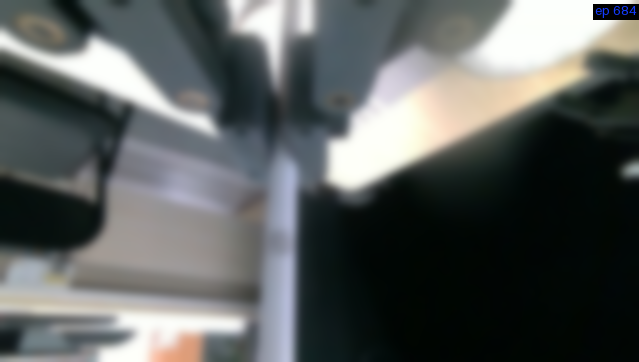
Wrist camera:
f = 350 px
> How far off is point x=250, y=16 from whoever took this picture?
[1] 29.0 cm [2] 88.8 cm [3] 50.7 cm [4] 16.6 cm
[1] 29.0 cm
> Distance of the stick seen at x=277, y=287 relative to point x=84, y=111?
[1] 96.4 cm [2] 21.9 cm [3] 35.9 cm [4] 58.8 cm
[1] 96.4 cm
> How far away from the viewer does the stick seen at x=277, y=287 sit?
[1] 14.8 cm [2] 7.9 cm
[2] 7.9 cm
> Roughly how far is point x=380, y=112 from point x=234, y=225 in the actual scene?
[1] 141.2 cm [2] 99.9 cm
[1] 141.2 cm
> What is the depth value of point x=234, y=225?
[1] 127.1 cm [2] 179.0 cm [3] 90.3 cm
[2] 179.0 cm
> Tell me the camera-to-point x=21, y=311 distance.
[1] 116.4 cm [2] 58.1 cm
[1] 116.4 cm
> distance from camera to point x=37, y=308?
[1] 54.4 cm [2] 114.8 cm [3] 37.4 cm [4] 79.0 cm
[2] 114.8 cm
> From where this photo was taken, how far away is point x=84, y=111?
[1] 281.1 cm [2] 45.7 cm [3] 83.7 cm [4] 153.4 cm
[3] 83.7 cm
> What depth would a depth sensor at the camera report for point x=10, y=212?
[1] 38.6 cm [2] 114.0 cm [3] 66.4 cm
[3] 66.4 cm
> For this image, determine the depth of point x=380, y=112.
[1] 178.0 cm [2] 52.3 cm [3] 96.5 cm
[2] 52.3 cm
